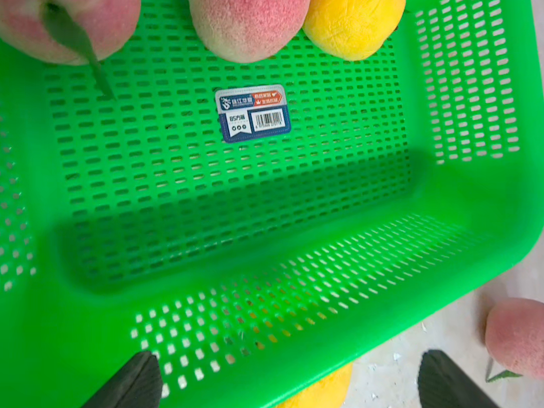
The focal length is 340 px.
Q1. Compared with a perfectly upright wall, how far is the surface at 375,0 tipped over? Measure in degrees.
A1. 63

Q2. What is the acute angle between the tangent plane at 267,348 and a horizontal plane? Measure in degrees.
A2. 74

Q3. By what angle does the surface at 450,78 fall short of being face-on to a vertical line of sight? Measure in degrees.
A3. 78

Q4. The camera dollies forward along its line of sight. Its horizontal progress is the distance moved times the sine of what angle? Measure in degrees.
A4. 26

